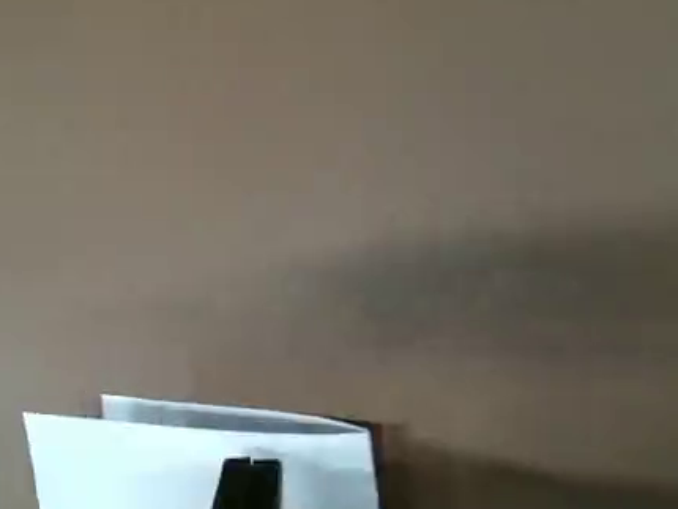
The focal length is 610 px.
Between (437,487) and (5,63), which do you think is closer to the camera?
(437,487)

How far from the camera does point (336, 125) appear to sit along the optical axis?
171 millimetres

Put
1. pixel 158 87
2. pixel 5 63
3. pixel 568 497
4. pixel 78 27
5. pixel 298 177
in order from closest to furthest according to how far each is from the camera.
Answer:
1. pixel 568 497
2. pixel 298 177
3. pixel 158 87
4. pixel 78 27
5. pixel 5 63

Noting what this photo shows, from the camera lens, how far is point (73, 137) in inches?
10.18

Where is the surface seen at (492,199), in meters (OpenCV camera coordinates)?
(0.035, -0.013, 0.145)

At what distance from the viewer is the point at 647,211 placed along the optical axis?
0.125 m

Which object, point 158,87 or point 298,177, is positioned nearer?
point 298,177

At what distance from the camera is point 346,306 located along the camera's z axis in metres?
0.172

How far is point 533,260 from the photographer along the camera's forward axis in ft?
0.459

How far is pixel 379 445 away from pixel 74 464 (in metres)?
0.147

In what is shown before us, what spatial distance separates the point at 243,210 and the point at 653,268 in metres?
0.118

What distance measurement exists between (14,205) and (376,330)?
22.2cm

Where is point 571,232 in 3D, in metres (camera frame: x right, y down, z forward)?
(0.049, -0.005, 0.135)

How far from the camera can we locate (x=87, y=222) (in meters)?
0.255

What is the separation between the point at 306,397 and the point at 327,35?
105mm

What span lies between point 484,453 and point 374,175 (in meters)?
0.075

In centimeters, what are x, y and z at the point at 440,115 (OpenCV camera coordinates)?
(2.4, -3.4, 15.2)

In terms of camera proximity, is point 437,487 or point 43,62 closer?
point 437,487

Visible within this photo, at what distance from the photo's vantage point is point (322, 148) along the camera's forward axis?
17.5 cm

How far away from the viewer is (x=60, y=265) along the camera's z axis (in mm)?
271

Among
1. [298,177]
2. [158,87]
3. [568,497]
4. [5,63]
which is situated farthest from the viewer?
[5,63]

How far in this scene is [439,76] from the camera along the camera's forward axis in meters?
0.152
